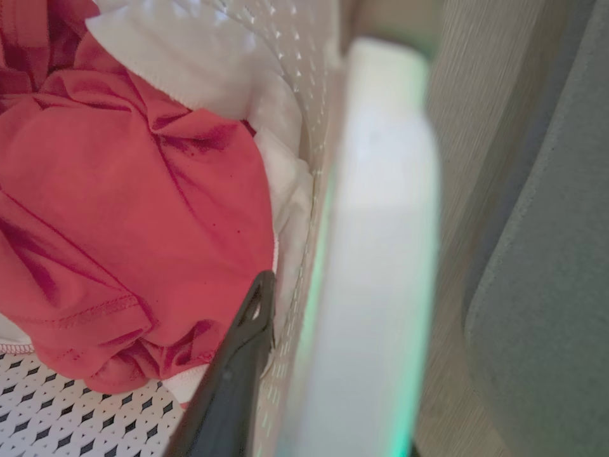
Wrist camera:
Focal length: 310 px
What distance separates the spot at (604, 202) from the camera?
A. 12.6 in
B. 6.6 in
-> B
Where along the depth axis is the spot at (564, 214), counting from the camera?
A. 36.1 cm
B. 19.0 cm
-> B
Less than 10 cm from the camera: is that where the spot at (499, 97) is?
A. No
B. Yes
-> A
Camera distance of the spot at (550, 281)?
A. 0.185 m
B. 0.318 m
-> A
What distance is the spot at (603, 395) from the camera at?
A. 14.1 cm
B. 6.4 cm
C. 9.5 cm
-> A
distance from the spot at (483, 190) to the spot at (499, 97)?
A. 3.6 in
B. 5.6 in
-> A
